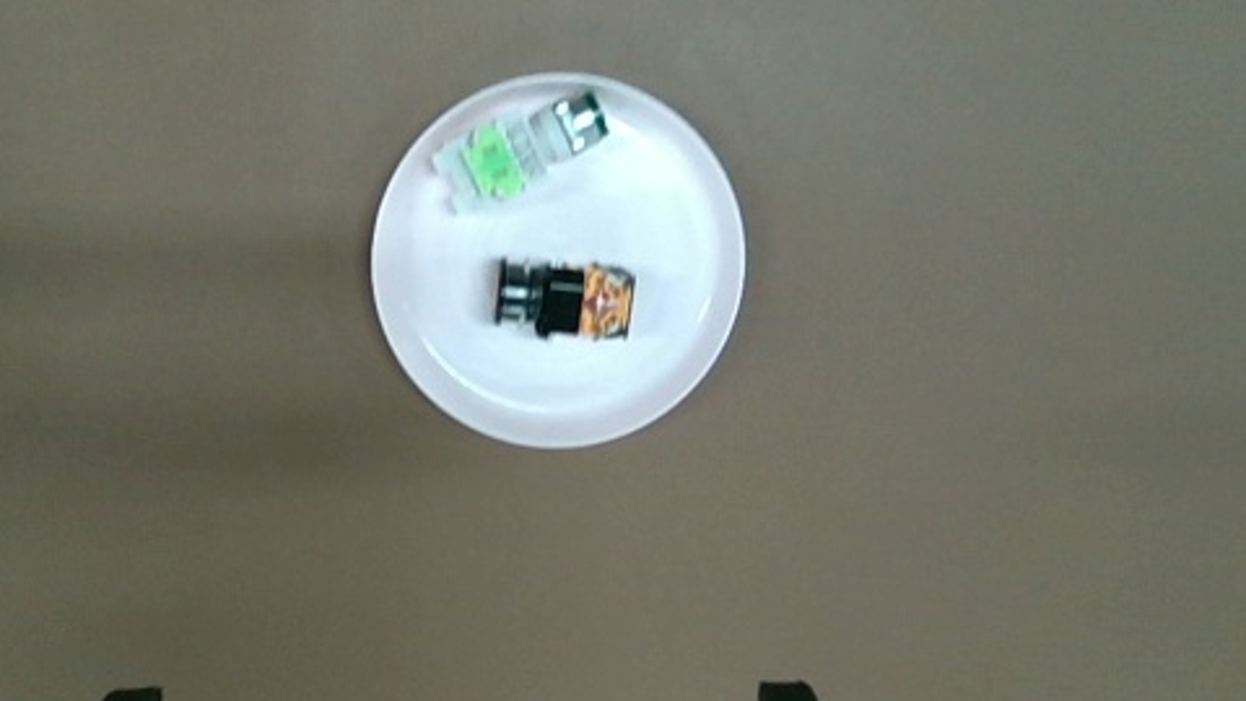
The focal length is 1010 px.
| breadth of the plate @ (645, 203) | 0.19m |
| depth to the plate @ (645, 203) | 0.50m |
